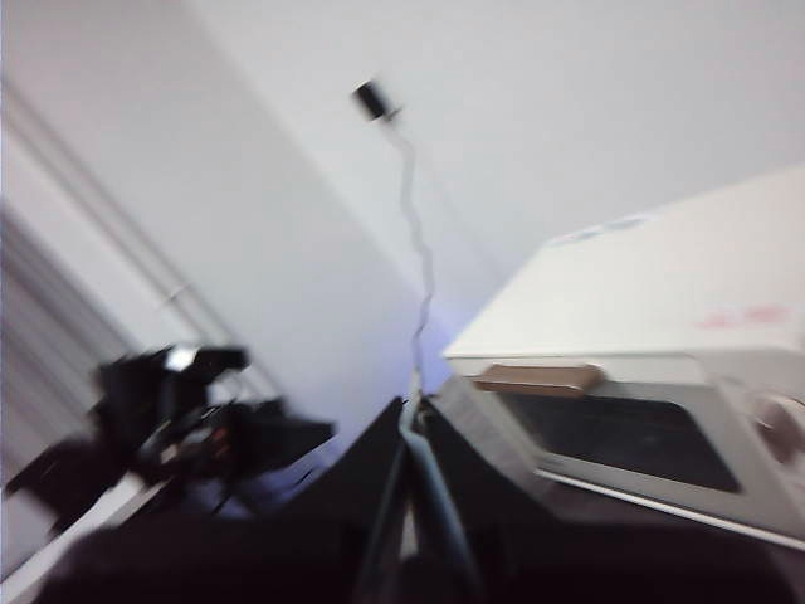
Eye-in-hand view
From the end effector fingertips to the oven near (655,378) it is 0.269 m.
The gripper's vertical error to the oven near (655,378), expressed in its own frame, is 0.101 m down.
